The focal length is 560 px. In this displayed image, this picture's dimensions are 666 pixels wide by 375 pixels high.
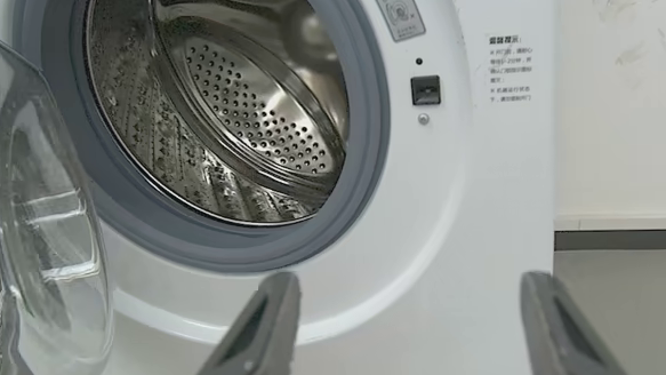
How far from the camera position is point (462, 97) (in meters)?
0.43

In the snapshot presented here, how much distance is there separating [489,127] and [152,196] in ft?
1.26

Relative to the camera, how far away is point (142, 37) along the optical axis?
0.87 metres

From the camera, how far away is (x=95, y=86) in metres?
0.62

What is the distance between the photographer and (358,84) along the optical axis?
1.506 ft

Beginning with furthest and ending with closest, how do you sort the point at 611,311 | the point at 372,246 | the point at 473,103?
the point at 611,311, the point at 372,246, the point at 473,103

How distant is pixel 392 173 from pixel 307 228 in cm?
10.0

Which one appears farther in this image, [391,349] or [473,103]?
[391,349]

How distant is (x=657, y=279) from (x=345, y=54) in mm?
793

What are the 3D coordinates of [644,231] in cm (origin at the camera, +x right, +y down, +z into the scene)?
(58.9, 7.9, 101.0)

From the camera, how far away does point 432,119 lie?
17.89 inches

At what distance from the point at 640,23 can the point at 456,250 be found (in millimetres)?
653

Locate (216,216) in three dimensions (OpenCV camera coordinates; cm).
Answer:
(-13.1, 3.4, 65.8)

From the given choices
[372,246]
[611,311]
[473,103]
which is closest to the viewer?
[473,103]

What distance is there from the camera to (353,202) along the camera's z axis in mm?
505

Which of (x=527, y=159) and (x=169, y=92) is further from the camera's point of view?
(x=169, y=92)

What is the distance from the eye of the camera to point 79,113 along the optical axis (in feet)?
1.95

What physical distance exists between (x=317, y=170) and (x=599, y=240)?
0.57 meters

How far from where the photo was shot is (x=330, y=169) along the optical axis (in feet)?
3.00

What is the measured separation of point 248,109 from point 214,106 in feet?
0.18

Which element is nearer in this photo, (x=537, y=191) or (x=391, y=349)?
(x=537, y=191)

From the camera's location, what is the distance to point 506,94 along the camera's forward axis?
0.41m

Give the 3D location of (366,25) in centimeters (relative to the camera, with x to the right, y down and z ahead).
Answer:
(2.6, -12.1, 44.6)
